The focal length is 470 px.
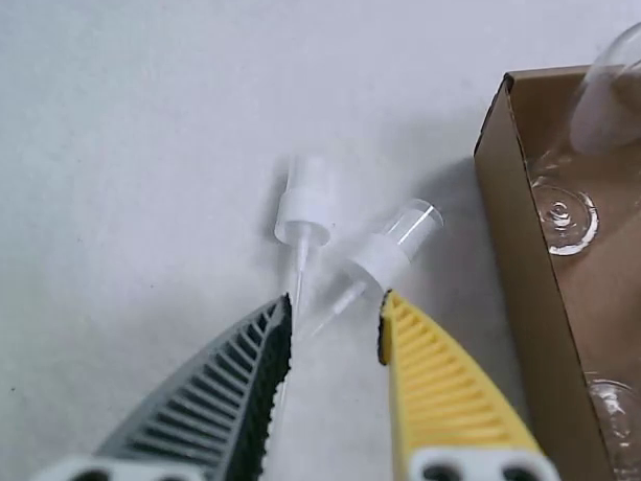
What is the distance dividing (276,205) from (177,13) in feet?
0.523

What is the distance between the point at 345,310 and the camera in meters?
0.206

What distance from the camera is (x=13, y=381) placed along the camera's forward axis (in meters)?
0.210

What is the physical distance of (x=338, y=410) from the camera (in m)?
0.195

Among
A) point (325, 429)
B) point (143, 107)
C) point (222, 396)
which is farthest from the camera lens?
point (143, 107)

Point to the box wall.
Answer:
[512, 248]

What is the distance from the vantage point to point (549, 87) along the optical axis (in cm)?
18.2

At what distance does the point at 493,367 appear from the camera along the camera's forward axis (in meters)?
0.189

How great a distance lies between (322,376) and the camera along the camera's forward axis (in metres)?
0.201

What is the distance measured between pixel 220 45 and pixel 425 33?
0.392ft

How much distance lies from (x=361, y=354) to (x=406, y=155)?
0.098 metres

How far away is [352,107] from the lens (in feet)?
0.809

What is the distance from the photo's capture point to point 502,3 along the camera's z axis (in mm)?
272

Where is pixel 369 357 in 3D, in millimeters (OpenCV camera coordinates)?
(21, 49, 200)

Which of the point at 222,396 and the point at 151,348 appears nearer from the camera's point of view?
the point at 222,396

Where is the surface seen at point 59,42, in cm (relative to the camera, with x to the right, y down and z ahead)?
(-16.3, -12.4, 29.8)

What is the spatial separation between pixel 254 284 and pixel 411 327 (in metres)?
0.106

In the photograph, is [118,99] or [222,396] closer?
[222,396]
